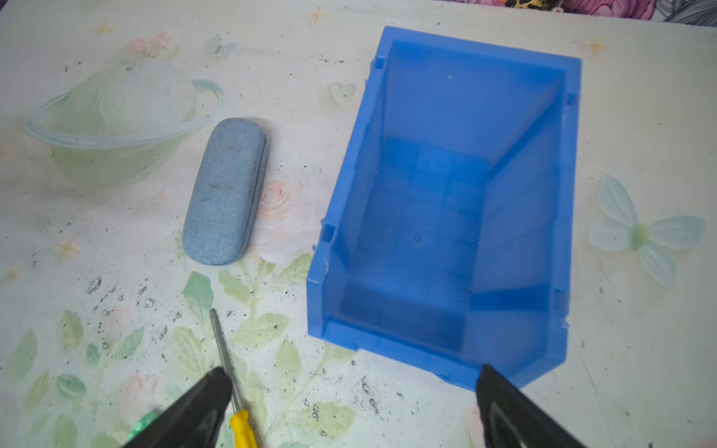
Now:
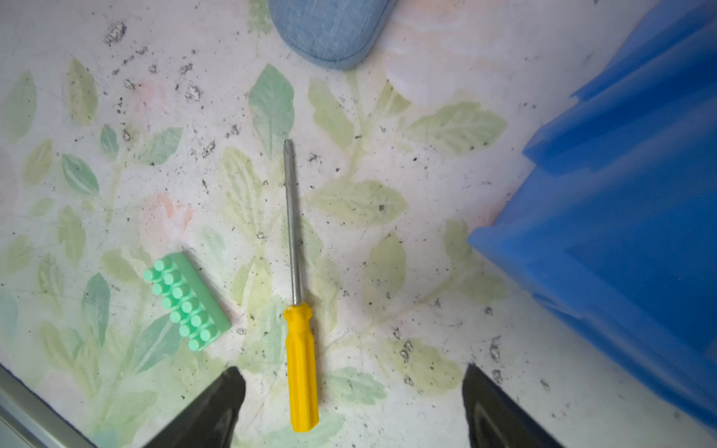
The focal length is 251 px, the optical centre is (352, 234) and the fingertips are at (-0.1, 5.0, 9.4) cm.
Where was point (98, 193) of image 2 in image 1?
[85, 394]
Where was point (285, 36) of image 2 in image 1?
[197, 261]
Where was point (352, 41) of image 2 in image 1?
[232, 253]
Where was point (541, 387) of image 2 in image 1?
[399, 397]
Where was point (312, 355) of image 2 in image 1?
[253, 443]
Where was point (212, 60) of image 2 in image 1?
[158, 280]
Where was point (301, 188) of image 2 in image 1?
[226, 334]
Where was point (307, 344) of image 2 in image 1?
[248, 437]
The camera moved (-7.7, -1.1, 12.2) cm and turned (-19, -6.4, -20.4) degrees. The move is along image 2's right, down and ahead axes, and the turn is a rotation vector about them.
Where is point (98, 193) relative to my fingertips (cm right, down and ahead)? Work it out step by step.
In image 1: (85, 394)
Lens distortion: small
With the camera's turn undone = (85, 394) rotated by (19, 6.4, 20.4) degrees = (137, 210)
Shift in x = 137 - 98 = 39 px
Pixels from centre = 137 - 352 = -215 px
Depth = (focal length × move right - pixels from centre × move ahead) / shift = (251 × (-7.7) - (-215) × 12.2) / 39 = (-1932.7 - (-2623)) / 39 = 690.3 / 39 = 17.7 cm
Right of the camera = (x - centre x) × depth / focal length = (98 - 352) × 17.7 / 251 = -17.9 cm
Down from the camera = (y - centre y) × depth / focal length = (193 - 234) × 17.7 / 251 = -2.9 cm
From the fingertips = (right, down, depth) - fingertips = (-17.9, -2.9, 17.7) - (-0.1, 5.0, 9.4) = (-17.8, -7.9, 8.3) cm
Would the fingertips close on that exact spot? no
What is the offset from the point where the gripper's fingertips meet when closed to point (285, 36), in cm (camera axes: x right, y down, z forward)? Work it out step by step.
In image 1: (197, 261)
Lens distortion: small, but non-square pixels can throw off triangulation
Depth by eye ≈ 13.4 cm
Right of the camera ≈ -3.5 cm
Down from the camera ≈ -9.9 cm
From the fingertips = (right, down, depth) - fingertips = (-3.5, -9.9, 13.4) - (-0.1, 5.0, 9.4) = (-3.4, -14.9, 4.0) cm
Would the fingertips close on that exact spot? no
